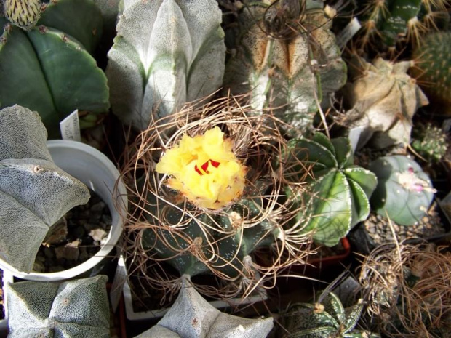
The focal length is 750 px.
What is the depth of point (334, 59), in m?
0.601
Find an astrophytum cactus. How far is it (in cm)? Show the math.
Position in the image: (381, 102)
Endpoints: (379, 57), (383, 147)
Size in pixels = √((383 - 379)² + (147 - 57)²) = 90 px
True size ≈ 7.9 cm
Depth = focal length × true size / size in pixels = 750 × 7.9 / 90 = 65.8 cm
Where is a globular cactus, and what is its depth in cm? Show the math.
Position in the image: (332, 186)
Endpoints: (316, 134), (345, 234)
Size in pixels = √((345 - 316)² + (234 - 134)²) = 104 px
True size ≈ 7.7 cm
Depth = focal length × true size / size in pixels = 750 × 7.7 / 104 = 55.5 cm
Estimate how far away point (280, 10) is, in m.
0.553
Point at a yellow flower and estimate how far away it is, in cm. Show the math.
Position in the image: (204, 169)
Endpoints: (167, 150), (242, 189)
Size in pixels = √((242 - 167)² + (189 - 150)²) = 85 px
True size ≈ 5.1 cm
Depth = focal length × true size / size in pixels = 750 × 5.1 / 85 = 45.0 cm
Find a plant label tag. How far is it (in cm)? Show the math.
Position in the image: (118, 283)
Endpoints: (113, 310), (123, 256)
Size in pixels = √((123 - 113)² + (310 - 256)²) = 55 px
True size ≈ 4.0 cm
Depth = focal length × true size / size in pixels = 750 × 4.0 / 55 = 54.5 cm
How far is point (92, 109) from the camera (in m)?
0.555
